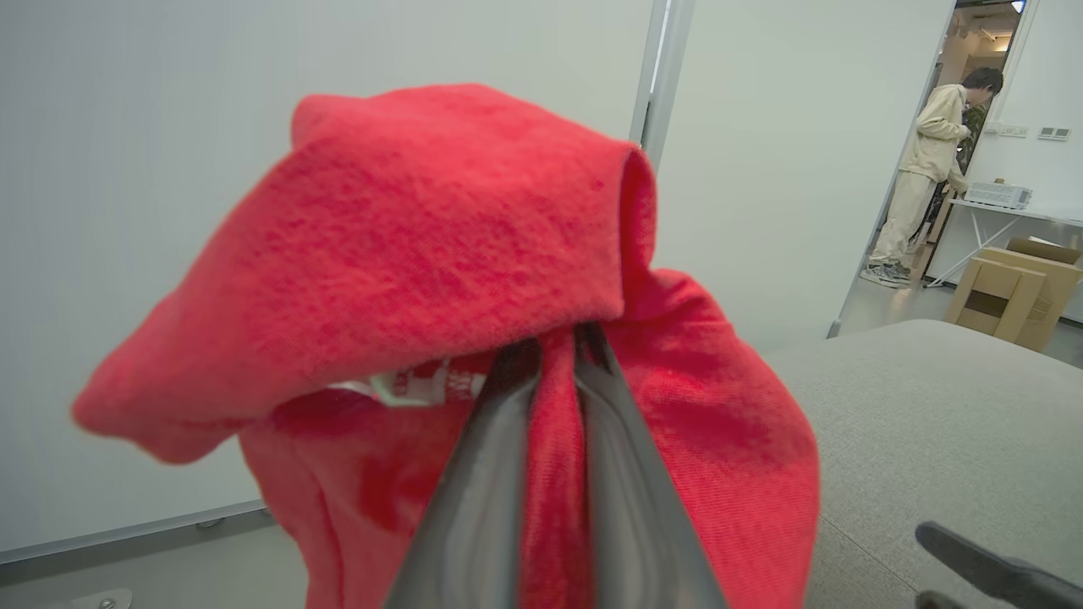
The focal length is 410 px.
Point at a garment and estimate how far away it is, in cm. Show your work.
Position in the image: (911, 195)
Endpoints: (890, 263), (916, 173)
Span in pixels = √((916 - 890)² + (263 - 173)²) = 94 px
Physical span ≈ 69.3 cm
Depth = focal length · physical span / span in pixels = 410 · 69.3 / 94 = 302.3 cm
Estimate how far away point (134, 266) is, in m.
0.434
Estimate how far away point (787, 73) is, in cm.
81.4
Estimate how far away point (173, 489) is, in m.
0.535
